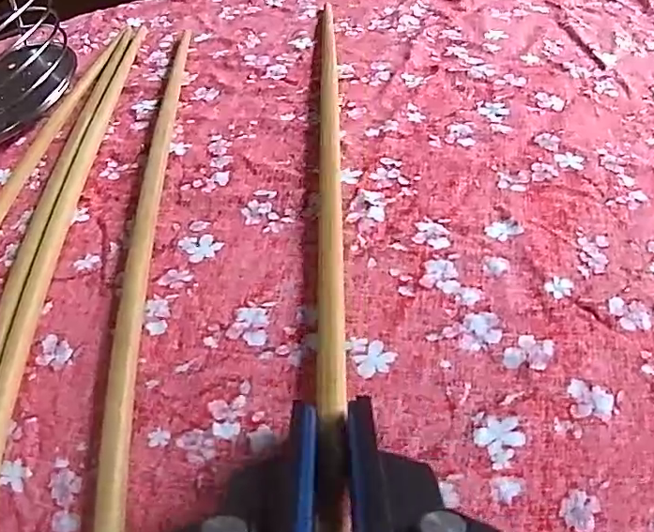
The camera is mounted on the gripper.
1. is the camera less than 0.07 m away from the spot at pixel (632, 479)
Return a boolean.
False
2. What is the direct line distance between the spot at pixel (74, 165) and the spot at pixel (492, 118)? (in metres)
Roughly 0.159 m
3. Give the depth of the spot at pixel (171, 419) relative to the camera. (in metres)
Roughly 0.137 m
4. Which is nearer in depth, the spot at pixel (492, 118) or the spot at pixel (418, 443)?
The spot at pixel (418, 443)
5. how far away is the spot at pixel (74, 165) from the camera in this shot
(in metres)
Roughly 0.201 m
